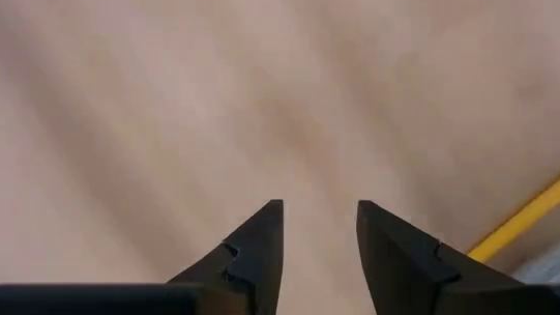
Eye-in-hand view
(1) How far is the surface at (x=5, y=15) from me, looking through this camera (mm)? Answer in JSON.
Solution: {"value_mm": 163}
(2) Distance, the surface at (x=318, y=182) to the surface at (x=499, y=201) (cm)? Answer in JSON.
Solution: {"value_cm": 8.7}
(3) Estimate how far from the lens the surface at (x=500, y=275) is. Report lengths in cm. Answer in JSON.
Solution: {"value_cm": 6.1}
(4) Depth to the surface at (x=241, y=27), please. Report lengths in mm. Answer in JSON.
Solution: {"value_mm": 151}
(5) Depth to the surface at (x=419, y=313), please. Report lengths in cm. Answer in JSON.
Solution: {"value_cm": 6.6}
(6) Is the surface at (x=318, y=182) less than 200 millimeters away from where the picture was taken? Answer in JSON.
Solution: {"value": true}
